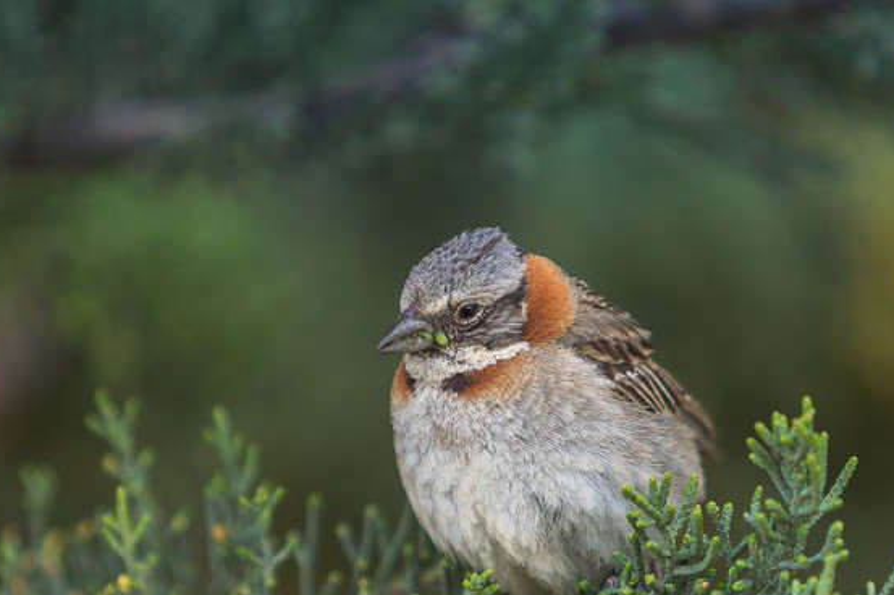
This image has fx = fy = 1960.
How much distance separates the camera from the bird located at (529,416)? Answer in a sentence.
The range from the camera to the bird located at (529,416) is 43.8 centimetres.
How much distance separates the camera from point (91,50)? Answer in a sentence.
The range from the camera to point (91,50) is 53.0 centimetres.
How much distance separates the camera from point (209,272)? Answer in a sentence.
The range from the camera to point (209,272) is 59.7 centimetres.
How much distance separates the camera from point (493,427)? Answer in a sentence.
The range from the camera to point (493,427) is 43.8 centimetres.
